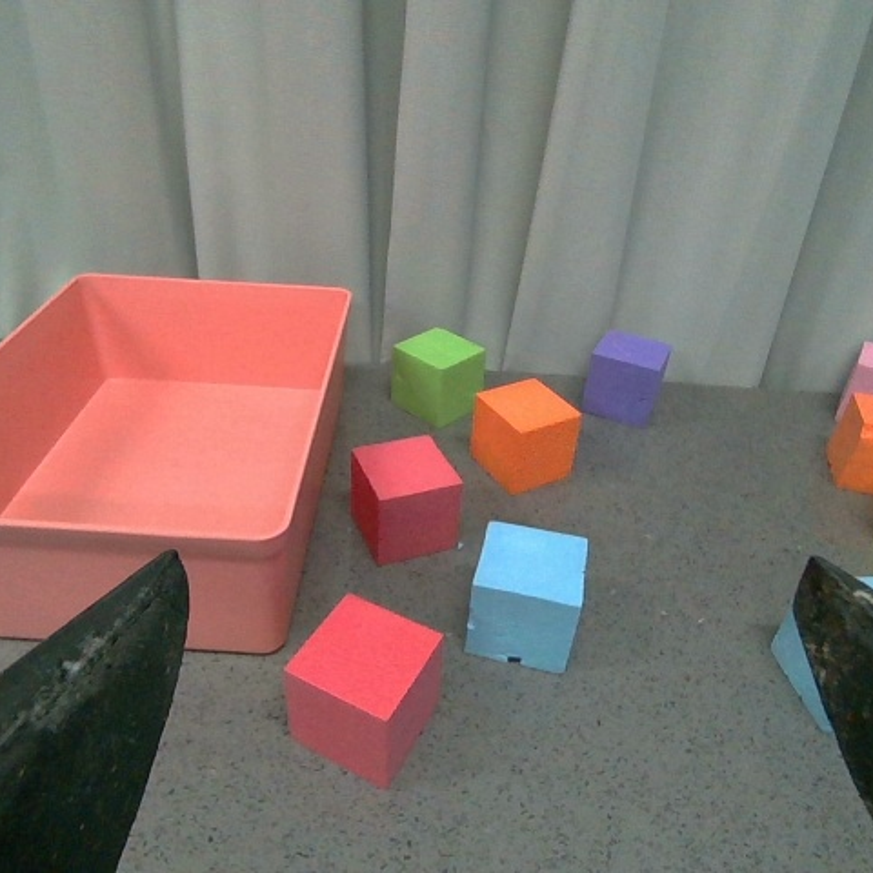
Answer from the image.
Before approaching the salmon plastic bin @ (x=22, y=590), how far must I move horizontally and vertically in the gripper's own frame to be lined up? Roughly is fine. Left 9 in, down 8 in
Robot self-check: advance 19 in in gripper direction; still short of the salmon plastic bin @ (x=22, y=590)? No
